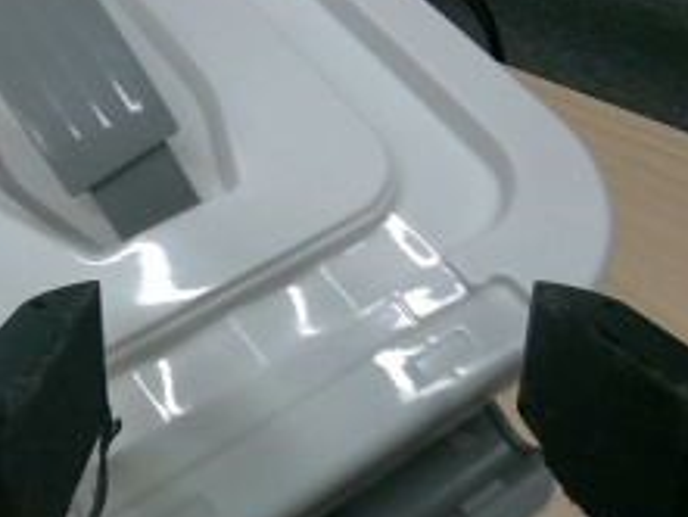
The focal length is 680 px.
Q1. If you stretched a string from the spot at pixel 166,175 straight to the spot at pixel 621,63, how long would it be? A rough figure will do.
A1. 1.38 meters

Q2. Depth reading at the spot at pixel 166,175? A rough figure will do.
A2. 0.16 meters

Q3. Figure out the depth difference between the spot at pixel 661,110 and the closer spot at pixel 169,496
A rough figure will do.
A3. 1.21 meters

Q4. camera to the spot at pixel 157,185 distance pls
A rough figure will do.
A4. 0.16 meters

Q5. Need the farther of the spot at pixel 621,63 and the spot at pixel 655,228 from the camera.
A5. the spot at pixel 621,63

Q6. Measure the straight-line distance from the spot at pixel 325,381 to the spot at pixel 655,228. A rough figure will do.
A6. 0.24 meters

